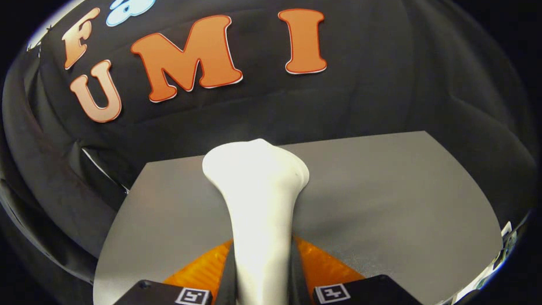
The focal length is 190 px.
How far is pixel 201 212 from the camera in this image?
20.9 cm

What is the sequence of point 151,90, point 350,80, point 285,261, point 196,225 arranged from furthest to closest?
point 350,80 → point 151,90 → point 196,225 → point 285,261

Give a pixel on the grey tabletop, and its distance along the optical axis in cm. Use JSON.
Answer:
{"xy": [397, 203], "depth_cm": 17.7}

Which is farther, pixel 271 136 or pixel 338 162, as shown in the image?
pixel 271 136

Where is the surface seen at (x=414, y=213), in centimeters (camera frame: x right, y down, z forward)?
(16.3, 7.5, 15.8)

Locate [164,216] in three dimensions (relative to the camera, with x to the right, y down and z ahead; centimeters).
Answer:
(-13.6, 9.2, 20.3)

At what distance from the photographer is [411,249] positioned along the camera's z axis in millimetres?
122

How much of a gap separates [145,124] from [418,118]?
1368mm

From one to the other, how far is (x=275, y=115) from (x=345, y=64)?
422 mm

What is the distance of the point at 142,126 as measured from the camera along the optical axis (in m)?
0.715

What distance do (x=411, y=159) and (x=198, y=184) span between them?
1.066 feet

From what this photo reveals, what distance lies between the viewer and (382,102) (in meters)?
0.841

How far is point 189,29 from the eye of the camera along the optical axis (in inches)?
20.00

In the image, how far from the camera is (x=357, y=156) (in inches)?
10.36

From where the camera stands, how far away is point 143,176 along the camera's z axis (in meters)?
0.288

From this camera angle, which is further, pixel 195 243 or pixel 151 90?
pixel 151 90

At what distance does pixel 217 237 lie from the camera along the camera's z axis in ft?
0.582

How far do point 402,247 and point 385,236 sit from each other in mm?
25
